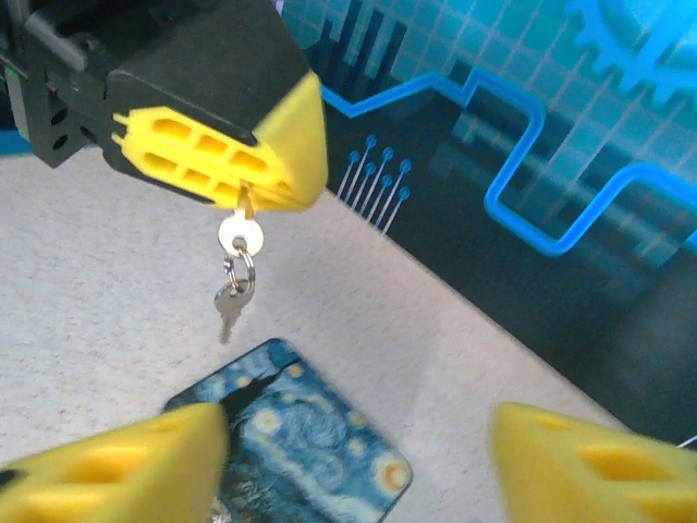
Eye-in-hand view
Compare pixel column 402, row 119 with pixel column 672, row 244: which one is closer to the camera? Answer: pixel column 672, row 244
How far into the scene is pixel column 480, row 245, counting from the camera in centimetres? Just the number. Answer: 63.0
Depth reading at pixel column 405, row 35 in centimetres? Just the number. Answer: 60.0
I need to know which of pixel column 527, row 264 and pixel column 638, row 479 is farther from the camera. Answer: pixel column 527, row 264
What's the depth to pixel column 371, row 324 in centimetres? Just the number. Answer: 56.7
